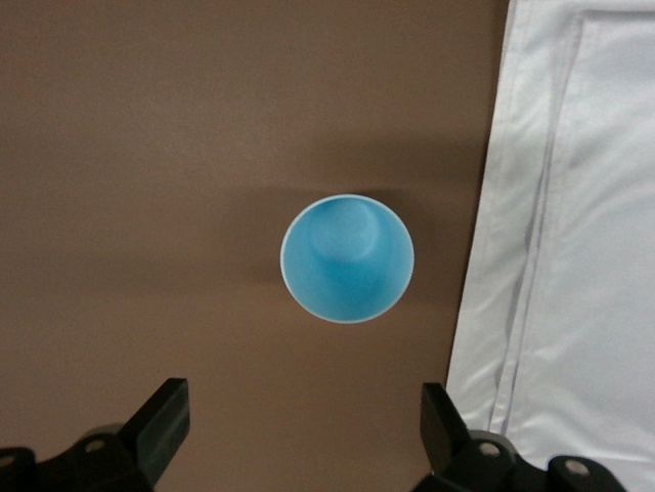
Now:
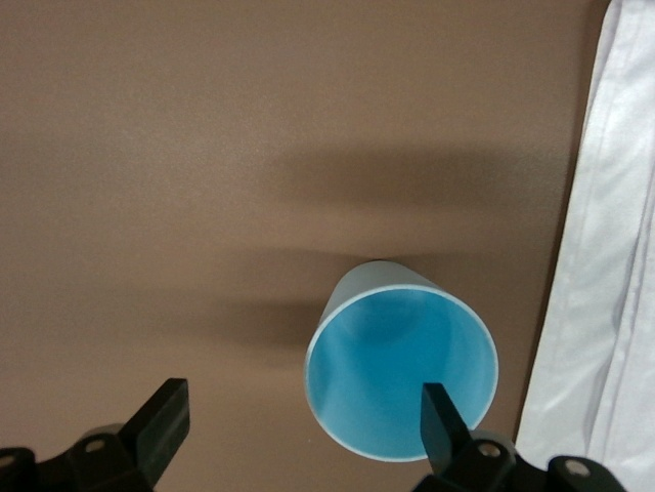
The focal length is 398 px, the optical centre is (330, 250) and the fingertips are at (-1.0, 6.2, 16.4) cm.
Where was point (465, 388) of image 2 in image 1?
[397, 273]
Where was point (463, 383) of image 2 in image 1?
[397, 272]
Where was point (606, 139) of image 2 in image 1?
[513, 98]
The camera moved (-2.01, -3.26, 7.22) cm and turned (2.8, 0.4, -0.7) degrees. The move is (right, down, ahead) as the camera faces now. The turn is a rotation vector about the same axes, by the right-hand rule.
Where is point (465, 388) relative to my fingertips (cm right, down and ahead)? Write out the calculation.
Same point in image 1: (397, 273)
Lens distortion: small
With the camera's turn undone = (397, 273) rotated by (-2.8, -0.4, 0.7) degrees = (394, 293)
Shift in y = 293 - 388 = -95 px
Pixels from centre = 293 - 250 = 43 px
Depth = (focal length * move down - pixels from centre * move ahead) / shift = (398 * (-3.26) - 43 * 7.22) / (-95) = (-1297.48 - 310.46) / (-95) = -1607.94 / (-95) = 16.9 cm
Right of the camera = (x - centre x) * depth / focal length = (465 - 330) * 16.9 / 398 = 5.7 cm
Down from the camera = (y - centre y) * depth / focal length = (388 - 250) * 16.9 / 398 = 5.9 cm
From the fingertips = (right, down, depth) - fingertips = (5.7, 5.9, 16.9) - (-1.0, 6.2, 16.4) = (6.7, -0.3, 0.5) cm
Is that point where the fingertips would close? no
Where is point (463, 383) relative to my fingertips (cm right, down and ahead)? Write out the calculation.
Same point in image 1: (397, 272)
Lens distortion: small
With the camera's turn undone = (397, 272) rotated by (-2.8, -0.4, 0.7) degrees = (394, 292)
Shift in y = 292 - 383 = -91 px
Pixels from centre = 292 - 250 = 42 px
Depth = (focal length * move down - pixels from centre * move ahead) / shift = (398 * (-3.26) - 42 * 7.22) / (-91) = (-1297.48 - 303.24) / (-91) = -1600.72 / (-91) = 17.6 cm
Right of the camera = (x - centre x) * depth / focal length = (463 - 330) * 17.6 / 398 = 5.9 cm
Down from the camera = (y - centre y) * depth / focal length = (383 - 250) * 17.6 / 398 = 5.9 cm
From the fingertips = (right, down, depth) - fingertips = (5.9, 5.9, 17.6) - (-1.0, 6.2, 16.4) = (6.9, -0.3, 1.2) cm
Is that point where the fingertips would close? no
